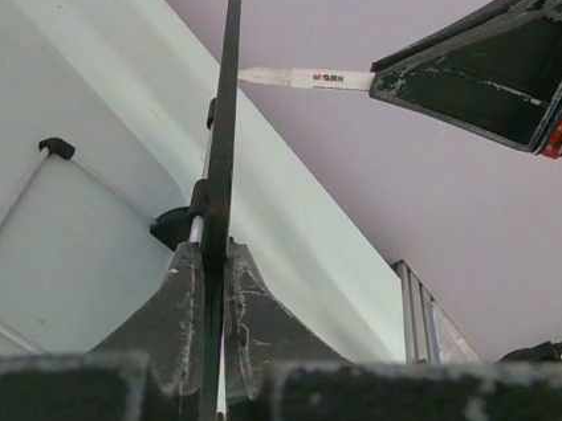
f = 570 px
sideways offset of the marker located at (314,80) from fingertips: right 4.8 cm
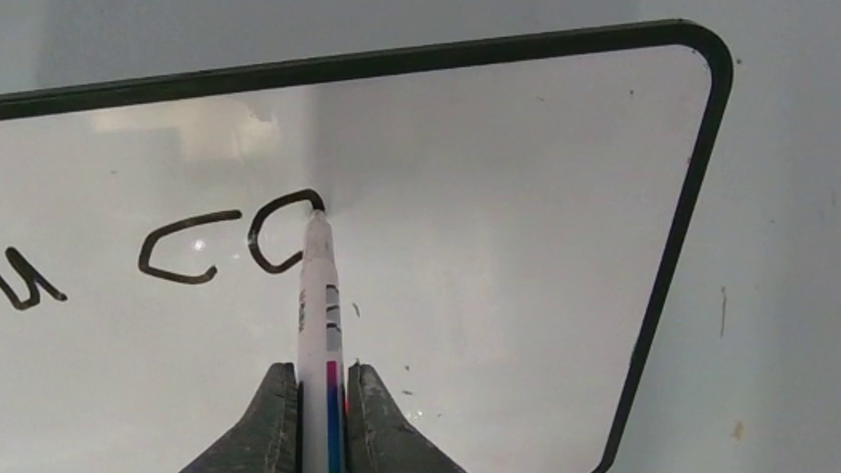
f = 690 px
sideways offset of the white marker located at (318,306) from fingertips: left 0.2 cm
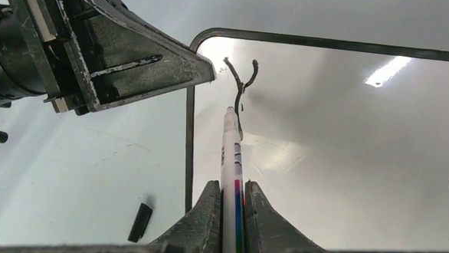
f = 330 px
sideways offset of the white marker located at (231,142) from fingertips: left 0.2 cm
